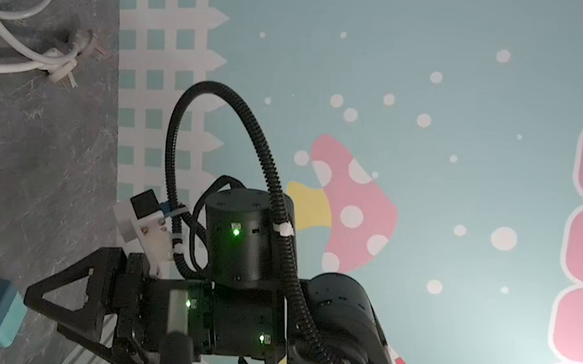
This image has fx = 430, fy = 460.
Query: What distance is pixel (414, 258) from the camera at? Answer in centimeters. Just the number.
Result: 67.5
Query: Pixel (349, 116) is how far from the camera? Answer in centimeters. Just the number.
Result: 66.0
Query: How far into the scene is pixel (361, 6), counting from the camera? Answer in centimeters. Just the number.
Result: 63.5
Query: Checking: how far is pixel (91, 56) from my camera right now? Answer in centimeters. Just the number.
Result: 44.9
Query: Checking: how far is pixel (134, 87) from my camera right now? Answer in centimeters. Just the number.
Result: 54.9
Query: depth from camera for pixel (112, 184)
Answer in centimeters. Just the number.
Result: 48.6
